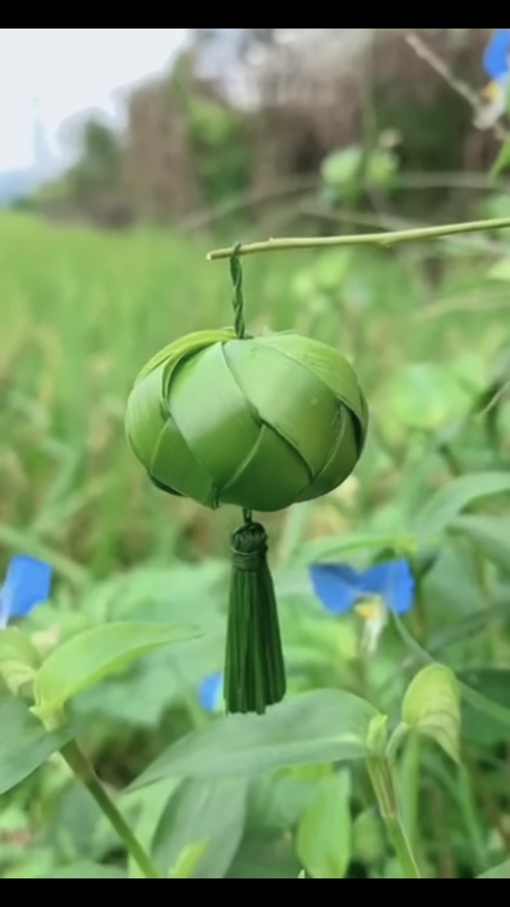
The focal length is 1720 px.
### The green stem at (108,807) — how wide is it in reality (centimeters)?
0.3 centimeters

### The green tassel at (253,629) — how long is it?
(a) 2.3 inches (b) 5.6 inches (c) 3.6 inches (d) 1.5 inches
d

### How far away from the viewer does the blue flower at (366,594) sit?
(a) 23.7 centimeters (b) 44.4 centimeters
b

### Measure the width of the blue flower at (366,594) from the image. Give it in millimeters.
22 millimeters

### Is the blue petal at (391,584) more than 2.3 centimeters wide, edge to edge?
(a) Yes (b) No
b

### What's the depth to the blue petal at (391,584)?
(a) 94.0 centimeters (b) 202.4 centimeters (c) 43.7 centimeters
c

